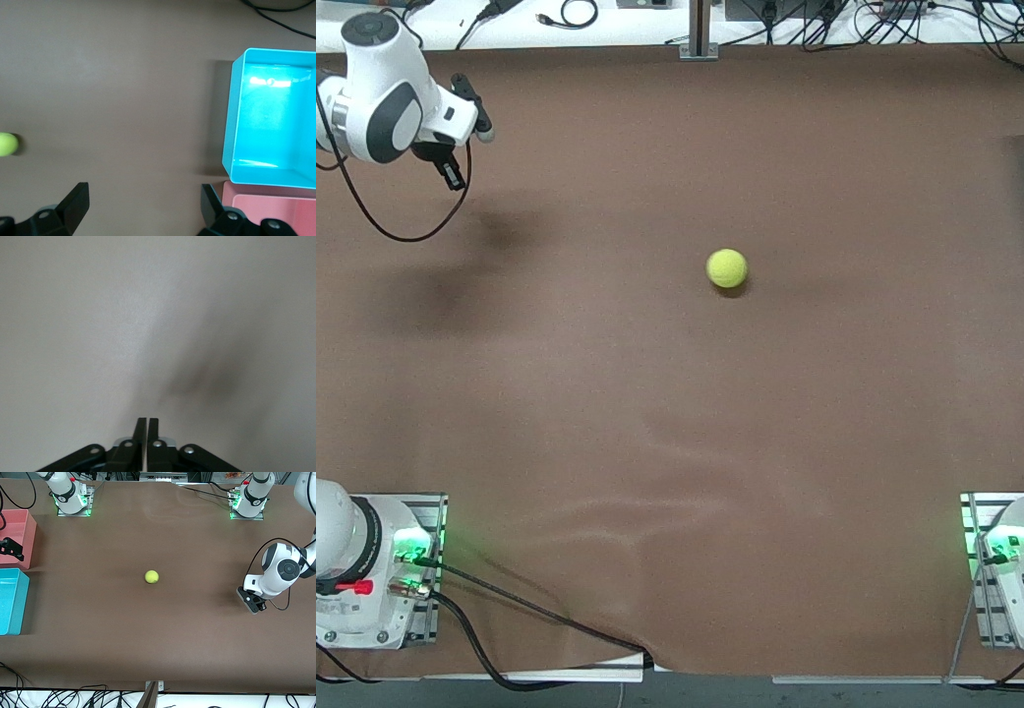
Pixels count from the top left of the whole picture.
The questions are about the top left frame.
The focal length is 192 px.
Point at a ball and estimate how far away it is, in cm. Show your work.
Location: (6, 144)
Edge pixels: (9, 133), (9, 155)
Size in the image = 155 − 133 = 22 px
Real size ≈ 6.1 cm
Depth = focal length × real size ÷ size in the image = 192 × 6.1 ÷ 22 = 53.2 cm
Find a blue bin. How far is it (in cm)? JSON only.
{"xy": [232, 123], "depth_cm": 48.6}
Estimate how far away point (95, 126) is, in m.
0.552
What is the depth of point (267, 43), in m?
0.517
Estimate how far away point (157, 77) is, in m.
0.533
